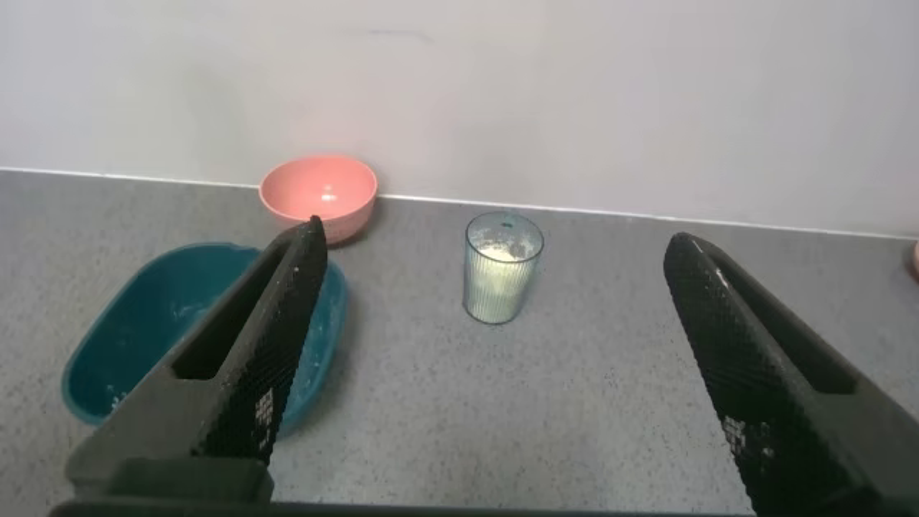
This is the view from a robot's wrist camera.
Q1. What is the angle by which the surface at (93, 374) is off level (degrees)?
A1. 77

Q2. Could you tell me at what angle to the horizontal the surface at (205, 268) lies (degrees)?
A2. 75

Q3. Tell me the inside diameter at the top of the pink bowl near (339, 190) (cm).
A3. 13.5

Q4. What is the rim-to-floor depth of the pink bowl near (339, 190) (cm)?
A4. 5.9

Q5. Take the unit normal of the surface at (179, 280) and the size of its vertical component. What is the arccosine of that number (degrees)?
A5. 75

